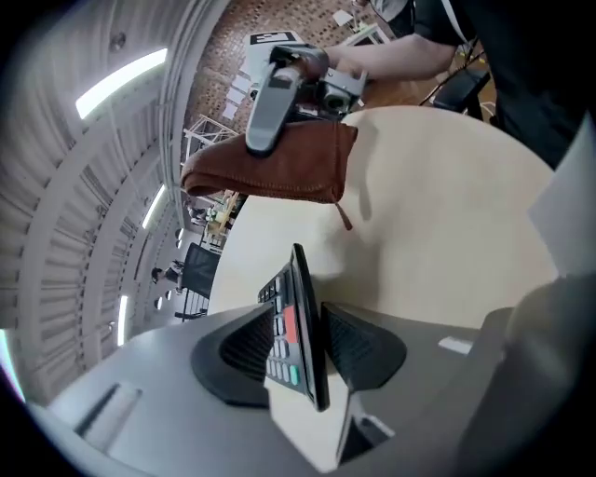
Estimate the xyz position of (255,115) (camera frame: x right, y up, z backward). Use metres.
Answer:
(-0.037, 0.108, -0.100)

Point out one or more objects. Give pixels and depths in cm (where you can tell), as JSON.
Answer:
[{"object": "cloth", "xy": [279, 168], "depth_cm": 11.6}, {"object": "calculator", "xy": [296, 317]}]

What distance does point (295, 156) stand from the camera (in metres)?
0.116

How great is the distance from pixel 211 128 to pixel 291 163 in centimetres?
358.2

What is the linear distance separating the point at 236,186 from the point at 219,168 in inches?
0.85

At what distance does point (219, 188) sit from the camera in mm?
114

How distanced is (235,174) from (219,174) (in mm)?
13

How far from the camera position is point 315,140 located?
114 millimetres

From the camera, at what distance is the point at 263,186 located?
4.58 inches

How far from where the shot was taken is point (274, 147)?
11.3cm

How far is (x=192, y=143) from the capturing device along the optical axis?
2143 millimetres

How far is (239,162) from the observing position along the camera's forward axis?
11.0 cm

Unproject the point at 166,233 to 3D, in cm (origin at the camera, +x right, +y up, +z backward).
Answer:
(-446.6, 6.5, -378.9)

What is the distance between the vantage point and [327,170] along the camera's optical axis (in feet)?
0.382

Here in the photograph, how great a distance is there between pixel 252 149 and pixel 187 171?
2.38 inches
